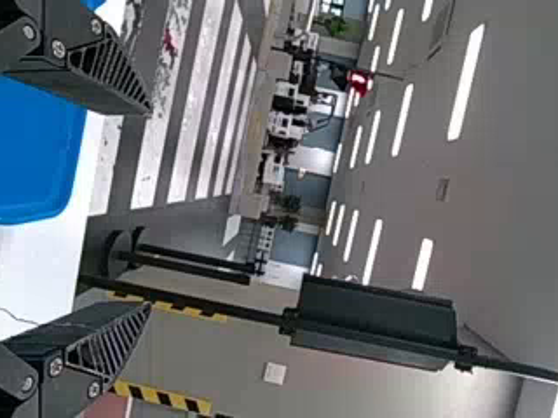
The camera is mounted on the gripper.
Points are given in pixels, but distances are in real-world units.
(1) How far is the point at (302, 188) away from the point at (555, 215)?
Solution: 8.72 meters
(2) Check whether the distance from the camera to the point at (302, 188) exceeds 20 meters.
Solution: nope
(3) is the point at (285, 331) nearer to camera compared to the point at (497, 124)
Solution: yep
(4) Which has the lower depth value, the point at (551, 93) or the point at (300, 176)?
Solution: the point at (551, 93)
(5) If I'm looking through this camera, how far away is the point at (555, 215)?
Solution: 2.32 meters
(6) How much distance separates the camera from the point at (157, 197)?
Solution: 2.85 meters
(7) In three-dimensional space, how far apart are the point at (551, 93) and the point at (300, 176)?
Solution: 8.44 meters
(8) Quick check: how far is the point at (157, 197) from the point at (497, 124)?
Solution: 2.93 meters
